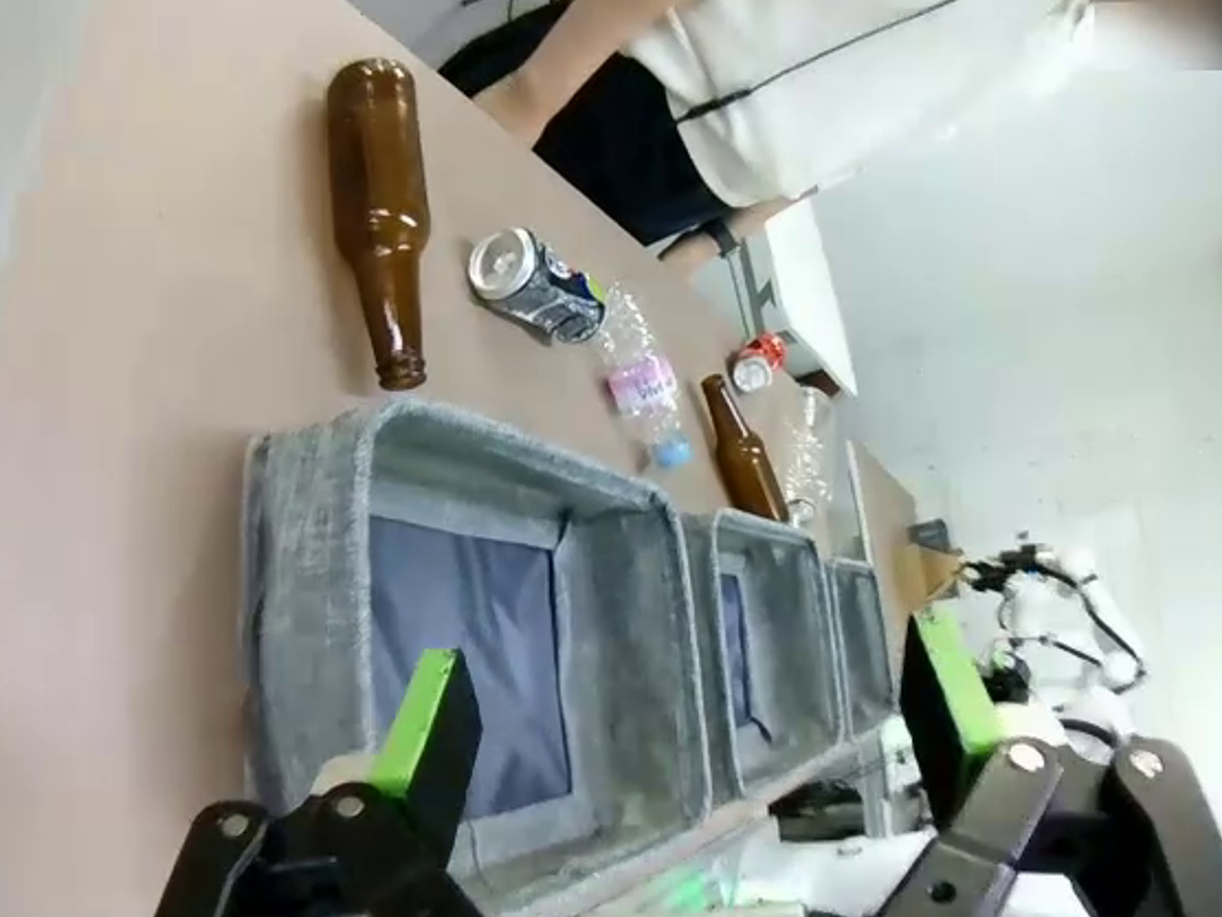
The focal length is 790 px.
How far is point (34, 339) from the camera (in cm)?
25.2
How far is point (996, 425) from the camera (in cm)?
332.0
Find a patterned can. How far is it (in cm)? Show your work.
Pixel: (519, 275)
Opposite edges: (514, 317), (558, 260)
Size in pixels = sqrt((558 - 514)^2 + (317 - 260)^2) = 72 px
True size ≈ 5.0 cm
Depth = focal length * true size / size in pixels = 790 * 5.0 / 72 = 54.9 cm
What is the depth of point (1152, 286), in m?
3.045
